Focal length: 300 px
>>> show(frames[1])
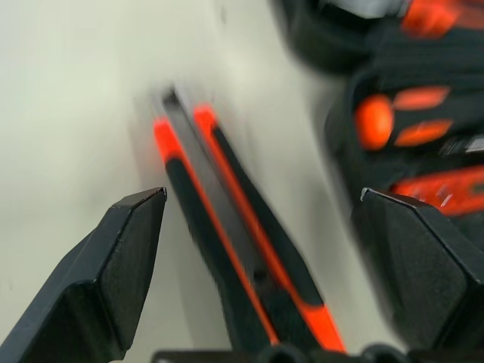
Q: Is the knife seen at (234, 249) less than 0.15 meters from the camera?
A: yes
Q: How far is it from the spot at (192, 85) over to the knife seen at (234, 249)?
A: ~0.08 meters
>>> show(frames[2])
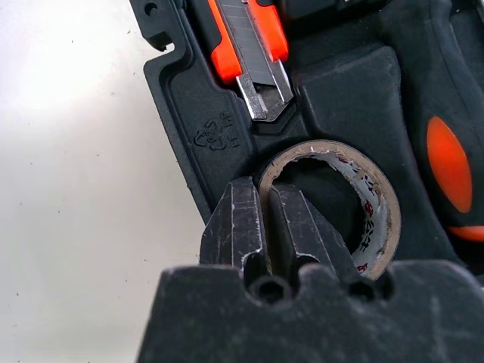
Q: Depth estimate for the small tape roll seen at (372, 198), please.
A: ~0.10 meters
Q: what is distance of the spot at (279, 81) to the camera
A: ~0.10 meters
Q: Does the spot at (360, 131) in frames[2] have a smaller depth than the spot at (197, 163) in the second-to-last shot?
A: yes
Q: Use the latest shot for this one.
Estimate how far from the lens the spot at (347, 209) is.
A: ~0.10 meters
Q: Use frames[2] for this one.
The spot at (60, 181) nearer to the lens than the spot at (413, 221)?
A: no
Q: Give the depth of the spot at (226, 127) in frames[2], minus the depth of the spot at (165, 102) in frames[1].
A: -0.04 meters
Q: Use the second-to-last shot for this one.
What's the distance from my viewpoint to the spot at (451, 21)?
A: ~0.16 meters
